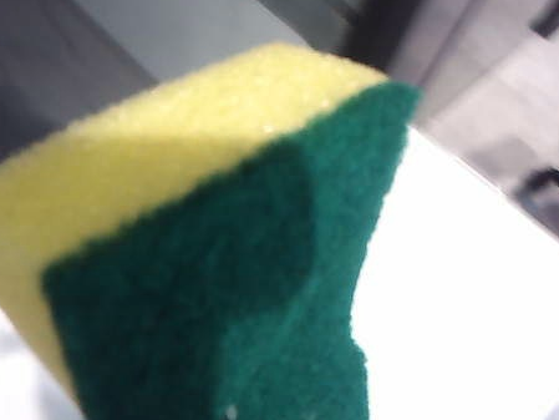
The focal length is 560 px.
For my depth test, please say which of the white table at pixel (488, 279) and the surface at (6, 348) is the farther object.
The white table at pixel (488, 279)
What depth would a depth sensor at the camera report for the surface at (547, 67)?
~193.6 centimeters
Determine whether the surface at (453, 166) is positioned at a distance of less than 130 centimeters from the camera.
Yes
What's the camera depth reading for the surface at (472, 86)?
~181.8 centimeters
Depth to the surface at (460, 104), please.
~176.9 centimeters
